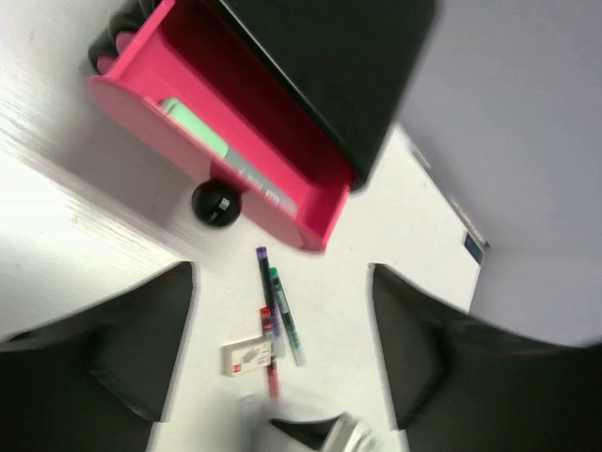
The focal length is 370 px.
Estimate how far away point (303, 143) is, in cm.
28.2
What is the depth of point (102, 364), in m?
0.08
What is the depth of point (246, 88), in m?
0.25
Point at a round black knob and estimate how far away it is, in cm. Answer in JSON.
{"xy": [216, 201], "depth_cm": 21.5}
